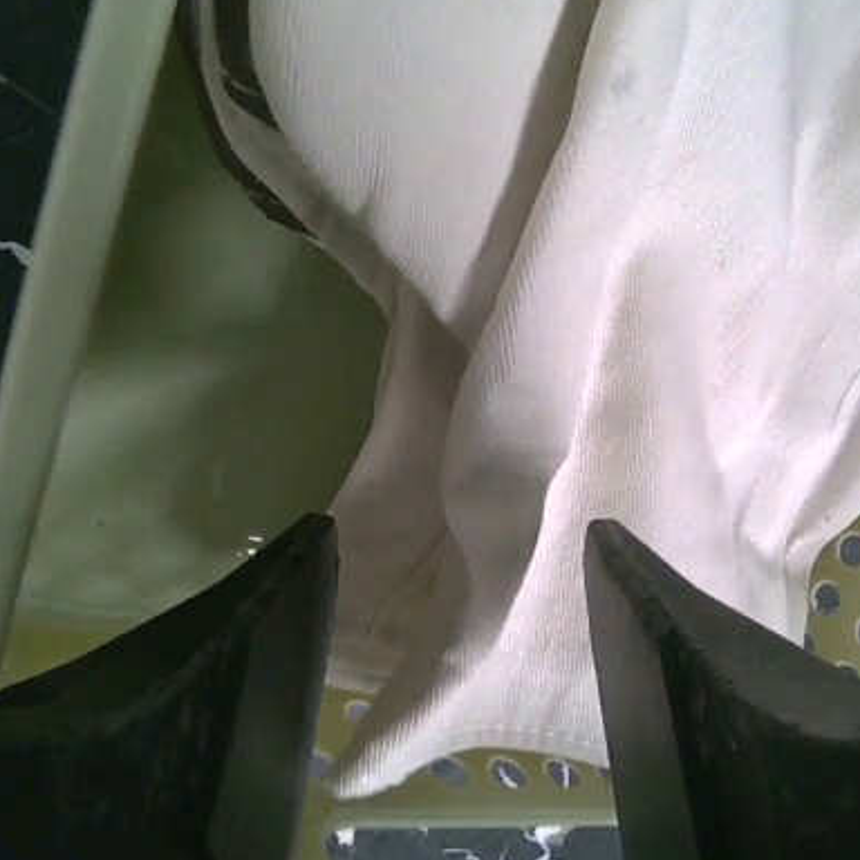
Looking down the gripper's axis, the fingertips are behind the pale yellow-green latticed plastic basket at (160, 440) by 2.5 centimeters.
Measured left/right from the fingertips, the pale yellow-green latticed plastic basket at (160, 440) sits 5.9 centimeters left.
